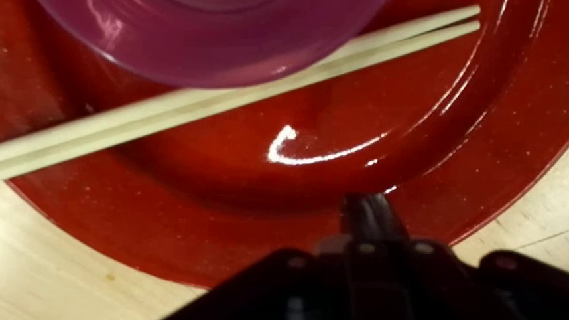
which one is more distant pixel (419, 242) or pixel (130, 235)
pixel (130, 235)
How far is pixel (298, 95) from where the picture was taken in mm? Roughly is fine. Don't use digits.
one hundred ninety-eight millimetres
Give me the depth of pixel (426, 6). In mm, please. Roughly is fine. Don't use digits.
one hundred ninety-one millimetres
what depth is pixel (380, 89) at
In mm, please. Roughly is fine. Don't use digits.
two hundred millimetres
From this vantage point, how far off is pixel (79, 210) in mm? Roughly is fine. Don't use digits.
one hundred eighty-six millimetres
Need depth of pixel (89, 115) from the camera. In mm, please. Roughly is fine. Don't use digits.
one hundred eighty-five millimetres
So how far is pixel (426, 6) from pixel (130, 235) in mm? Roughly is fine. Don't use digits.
one hundred forty-seven millimetres
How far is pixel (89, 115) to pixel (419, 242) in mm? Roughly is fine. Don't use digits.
one hundred thirty millimetres
